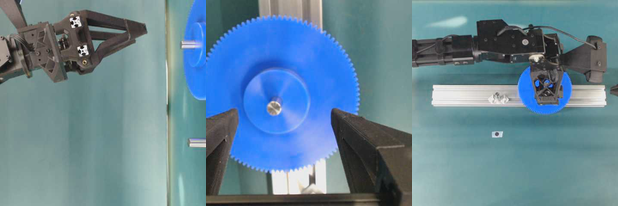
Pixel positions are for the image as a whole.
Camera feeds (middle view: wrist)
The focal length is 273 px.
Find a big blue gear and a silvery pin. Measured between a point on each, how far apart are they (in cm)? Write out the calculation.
Big blue gear: pixel (278, 99), depth ~ 25.1 cm
Silvery pin: pixel (274, 106), depth ~ 24.3 cm
Offset across the image ~ 0.7 cm
Depth offset = 25.1 - 24.3 = 0.8 cm
Total distance = sqrt(offset across the image**2 + depth offset**2) = sqrt(0.7**2 + 0.8**2) = 1.1 cm
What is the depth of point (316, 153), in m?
0.281
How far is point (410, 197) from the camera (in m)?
0.082
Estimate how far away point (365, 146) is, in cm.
10.8
